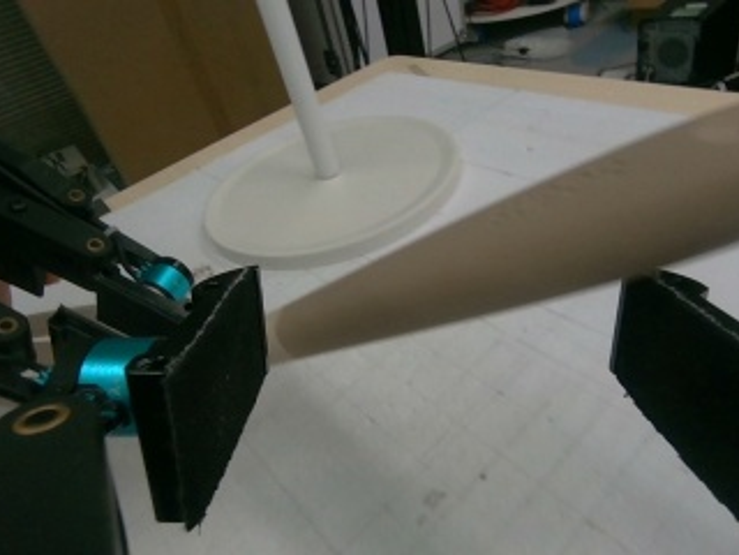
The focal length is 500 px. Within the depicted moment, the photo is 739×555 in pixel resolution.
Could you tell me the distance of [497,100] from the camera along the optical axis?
0.471 m

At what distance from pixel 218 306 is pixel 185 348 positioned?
0.041 ft

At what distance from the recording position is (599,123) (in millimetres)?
391

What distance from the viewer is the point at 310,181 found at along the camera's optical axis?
16.12 inches

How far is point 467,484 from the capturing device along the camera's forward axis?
7.75 inches

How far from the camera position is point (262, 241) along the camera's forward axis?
0.354 metres

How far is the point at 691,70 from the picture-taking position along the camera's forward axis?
4.461ft

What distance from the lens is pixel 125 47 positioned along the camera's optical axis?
1500 millimetres

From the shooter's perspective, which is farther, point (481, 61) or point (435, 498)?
point (481, 61)

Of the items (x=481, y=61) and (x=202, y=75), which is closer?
(x=202, y=75)

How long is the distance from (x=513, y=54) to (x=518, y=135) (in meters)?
2.302

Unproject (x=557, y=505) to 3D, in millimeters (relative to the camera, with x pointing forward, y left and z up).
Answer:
(182, -70, -84)

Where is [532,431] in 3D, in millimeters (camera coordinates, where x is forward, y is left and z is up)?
(207, -68, -64)

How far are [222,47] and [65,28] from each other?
1.404 ft

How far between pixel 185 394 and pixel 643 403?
80 mm

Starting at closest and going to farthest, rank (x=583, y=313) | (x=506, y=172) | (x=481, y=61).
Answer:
1. (x=583, y=313)
2. (x=506, y=172)
3. (x=481, y=61)

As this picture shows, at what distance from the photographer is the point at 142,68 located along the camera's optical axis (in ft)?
5.074
